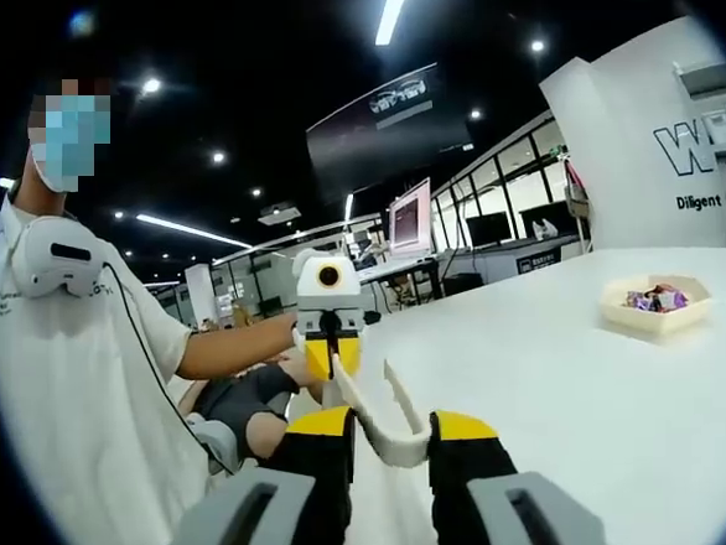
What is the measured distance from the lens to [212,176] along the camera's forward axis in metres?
3.249

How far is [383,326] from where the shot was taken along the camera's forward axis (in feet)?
1.961

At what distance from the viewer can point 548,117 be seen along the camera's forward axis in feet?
7.814

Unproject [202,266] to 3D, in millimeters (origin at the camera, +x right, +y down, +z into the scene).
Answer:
(-3837, -204, 5385)

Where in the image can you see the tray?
(621, 312)

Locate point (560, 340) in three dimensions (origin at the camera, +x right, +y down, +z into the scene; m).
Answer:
(0.257, 0.084, 0.261)

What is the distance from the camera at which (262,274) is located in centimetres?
539.7

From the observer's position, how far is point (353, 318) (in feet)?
0.998

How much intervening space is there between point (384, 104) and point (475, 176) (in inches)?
180.24

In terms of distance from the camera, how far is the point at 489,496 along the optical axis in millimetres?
40

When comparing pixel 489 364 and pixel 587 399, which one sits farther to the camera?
pixel 489 364

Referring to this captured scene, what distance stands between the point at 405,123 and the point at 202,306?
6.220 meters

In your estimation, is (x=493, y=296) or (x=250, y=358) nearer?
(x=250, y=358)

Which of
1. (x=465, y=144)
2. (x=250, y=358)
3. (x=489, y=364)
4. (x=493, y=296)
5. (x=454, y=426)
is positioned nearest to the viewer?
(x=454, y=426)

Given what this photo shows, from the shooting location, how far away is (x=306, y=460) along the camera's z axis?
0.063 m

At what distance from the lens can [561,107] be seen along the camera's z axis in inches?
66.38

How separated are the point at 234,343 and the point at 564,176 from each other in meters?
3.852

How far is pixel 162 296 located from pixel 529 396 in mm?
7213
